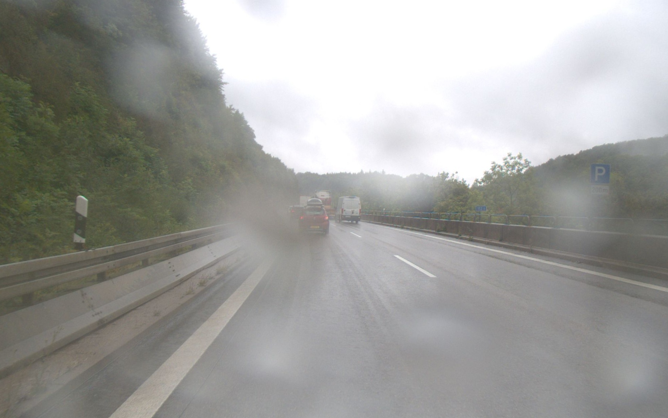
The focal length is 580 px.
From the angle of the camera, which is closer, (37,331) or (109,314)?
(37,331)

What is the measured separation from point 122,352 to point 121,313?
1.57 metres

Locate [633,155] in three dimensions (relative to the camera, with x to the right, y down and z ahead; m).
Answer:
(9.10, -1.54, 17.50)

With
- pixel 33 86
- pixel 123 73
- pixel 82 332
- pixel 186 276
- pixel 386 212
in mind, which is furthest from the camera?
pixel 386 212

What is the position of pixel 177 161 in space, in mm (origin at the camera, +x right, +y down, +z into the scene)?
(-9503, -2768, 35254)

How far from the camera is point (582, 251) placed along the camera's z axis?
1751 centimetres

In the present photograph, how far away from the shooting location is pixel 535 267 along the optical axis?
18265mm

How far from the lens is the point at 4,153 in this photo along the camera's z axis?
10723mm

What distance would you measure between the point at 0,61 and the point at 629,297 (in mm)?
19452

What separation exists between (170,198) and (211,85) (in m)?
55.4

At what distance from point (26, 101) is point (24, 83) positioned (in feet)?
4.08

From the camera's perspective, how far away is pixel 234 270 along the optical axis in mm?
13467

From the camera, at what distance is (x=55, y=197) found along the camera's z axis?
11064 mm

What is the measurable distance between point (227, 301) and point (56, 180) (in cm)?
553

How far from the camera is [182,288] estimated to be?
10.1m

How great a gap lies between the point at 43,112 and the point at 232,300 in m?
9.97

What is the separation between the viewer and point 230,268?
13315 millimetres

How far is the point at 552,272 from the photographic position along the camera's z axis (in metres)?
18.2

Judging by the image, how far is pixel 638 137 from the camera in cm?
1737

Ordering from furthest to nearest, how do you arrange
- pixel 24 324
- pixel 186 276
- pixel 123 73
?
pixel 123 73
pixel 186 276
pixel 24 324

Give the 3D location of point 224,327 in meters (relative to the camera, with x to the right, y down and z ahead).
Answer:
(-1.39, 1.44, 7.39)

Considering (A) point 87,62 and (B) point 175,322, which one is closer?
(B) point 175,322

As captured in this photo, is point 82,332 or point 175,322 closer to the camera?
point 82,332
